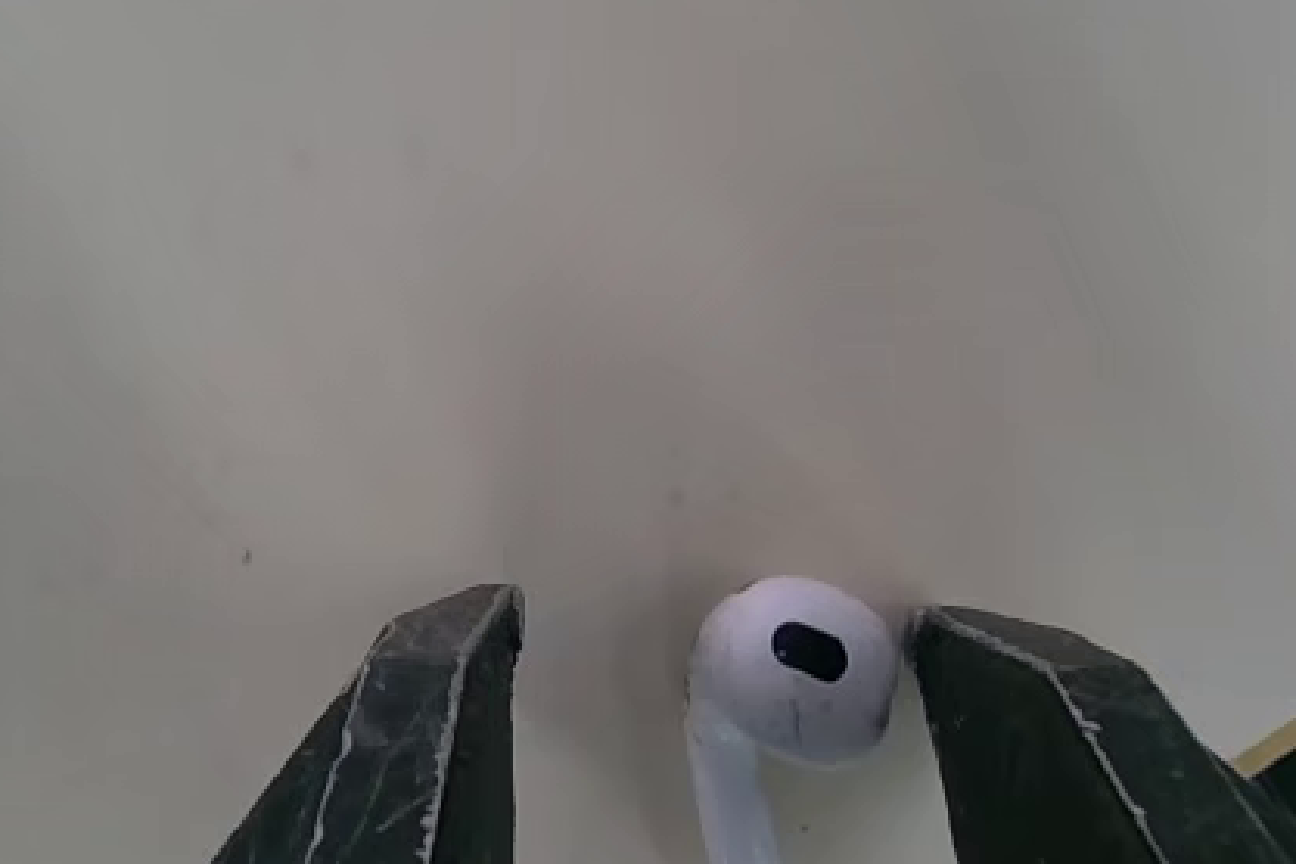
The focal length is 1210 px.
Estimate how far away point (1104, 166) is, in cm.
10.2
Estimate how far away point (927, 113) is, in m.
0.10
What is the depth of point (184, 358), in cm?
10.5
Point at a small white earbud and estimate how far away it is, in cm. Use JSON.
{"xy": [790, 672], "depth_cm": 9.7}
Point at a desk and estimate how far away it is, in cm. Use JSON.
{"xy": [113, 219], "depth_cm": 10.3}
